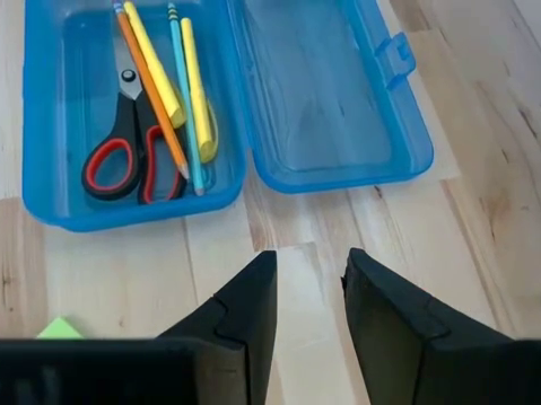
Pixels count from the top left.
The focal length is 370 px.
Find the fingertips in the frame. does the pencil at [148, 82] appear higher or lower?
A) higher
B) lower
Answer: A
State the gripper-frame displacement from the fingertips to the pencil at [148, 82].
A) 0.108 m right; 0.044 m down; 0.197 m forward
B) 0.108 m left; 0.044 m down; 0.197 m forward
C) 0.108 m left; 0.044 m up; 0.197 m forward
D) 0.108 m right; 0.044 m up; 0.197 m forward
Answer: C
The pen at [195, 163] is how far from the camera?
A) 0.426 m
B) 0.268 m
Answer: B
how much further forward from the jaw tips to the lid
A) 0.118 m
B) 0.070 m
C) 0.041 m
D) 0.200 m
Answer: D
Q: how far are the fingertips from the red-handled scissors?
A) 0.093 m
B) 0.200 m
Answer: B
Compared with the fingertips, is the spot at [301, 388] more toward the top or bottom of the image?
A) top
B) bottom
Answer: B
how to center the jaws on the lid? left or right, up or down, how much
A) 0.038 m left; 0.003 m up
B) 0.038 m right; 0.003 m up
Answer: B
